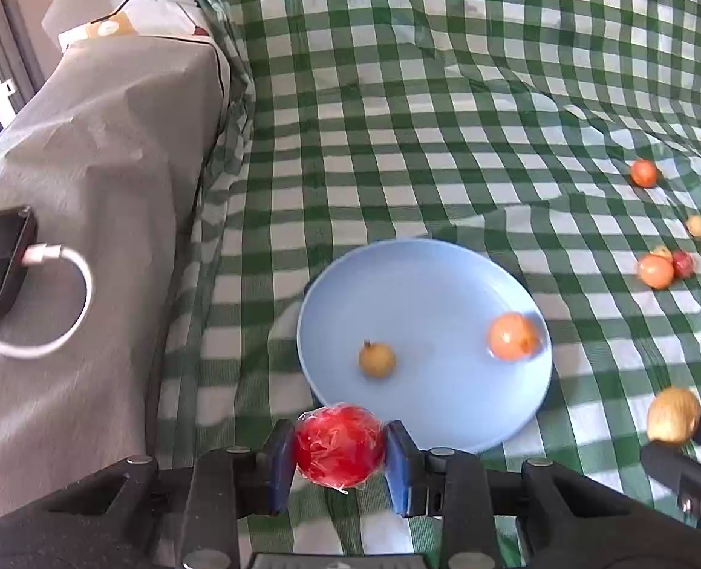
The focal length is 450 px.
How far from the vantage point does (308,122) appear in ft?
1.869

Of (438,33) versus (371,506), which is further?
(438,33)

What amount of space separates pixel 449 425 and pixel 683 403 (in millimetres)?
181

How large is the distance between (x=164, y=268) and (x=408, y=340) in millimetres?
199

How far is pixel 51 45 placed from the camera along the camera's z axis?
708 mm

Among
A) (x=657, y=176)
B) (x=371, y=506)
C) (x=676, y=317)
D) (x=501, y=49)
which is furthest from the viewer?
(x=501, y=49)

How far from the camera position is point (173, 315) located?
1.125ft

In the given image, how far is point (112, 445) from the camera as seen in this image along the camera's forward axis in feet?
0.659

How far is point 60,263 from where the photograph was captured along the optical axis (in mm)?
209

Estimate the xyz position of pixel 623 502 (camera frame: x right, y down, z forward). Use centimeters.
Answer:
(5.4, 4.1, 6.9)

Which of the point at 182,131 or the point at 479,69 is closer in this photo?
the point at 182,131

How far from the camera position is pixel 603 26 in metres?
0.557

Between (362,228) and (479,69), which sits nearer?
(362,228)

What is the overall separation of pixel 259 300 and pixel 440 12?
1.601 ft

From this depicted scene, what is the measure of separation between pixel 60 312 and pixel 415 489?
0.200 metres

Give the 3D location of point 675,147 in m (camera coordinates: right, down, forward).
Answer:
(0.499, -0.222, 0.540)

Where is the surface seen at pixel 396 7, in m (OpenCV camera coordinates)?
(0.064, -0.385, 0.537)

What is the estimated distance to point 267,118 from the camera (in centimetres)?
57.6

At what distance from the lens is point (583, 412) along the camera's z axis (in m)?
0.316

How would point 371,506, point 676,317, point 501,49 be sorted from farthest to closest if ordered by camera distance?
point 501,49 > point 676,317 > point 371,506

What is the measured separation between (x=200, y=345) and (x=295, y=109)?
0.377 metres

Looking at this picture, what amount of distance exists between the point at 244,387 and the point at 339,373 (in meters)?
0.071

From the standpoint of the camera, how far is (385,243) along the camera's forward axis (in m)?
0.396
